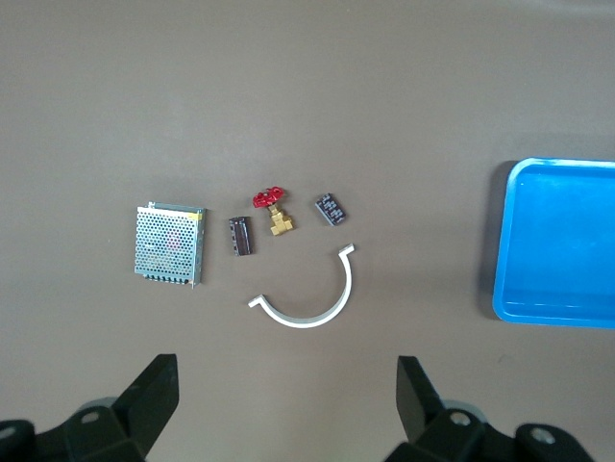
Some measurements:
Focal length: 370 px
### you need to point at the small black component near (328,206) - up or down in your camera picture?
Up.

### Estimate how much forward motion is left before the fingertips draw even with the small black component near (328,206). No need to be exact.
0.44 m.

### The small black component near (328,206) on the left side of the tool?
No.

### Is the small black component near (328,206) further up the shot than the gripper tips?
Yes.

